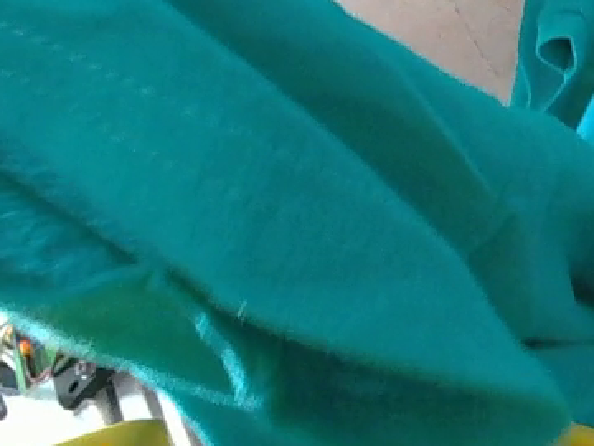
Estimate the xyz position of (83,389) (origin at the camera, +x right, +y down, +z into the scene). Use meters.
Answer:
(-0.136, 0.106, 0.422)

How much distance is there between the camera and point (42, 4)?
0.076 meters

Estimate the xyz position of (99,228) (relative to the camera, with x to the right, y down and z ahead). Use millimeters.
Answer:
(-23, 1, 76)

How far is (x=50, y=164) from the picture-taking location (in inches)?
2.97

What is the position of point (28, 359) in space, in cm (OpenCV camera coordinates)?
(-19.3, 9.8, 47.6)

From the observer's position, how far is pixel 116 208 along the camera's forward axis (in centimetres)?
7.4

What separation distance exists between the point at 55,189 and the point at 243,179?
0.022 m

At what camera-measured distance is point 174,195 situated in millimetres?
73

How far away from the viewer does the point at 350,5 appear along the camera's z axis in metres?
0.396

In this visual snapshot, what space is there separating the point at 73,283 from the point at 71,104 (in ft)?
0.068

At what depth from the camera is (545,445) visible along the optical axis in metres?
0.075

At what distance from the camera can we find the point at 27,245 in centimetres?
7.8

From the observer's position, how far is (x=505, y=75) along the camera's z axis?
30.6cm

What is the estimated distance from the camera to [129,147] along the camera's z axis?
2.91 inches

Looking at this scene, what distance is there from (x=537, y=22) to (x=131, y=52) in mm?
241
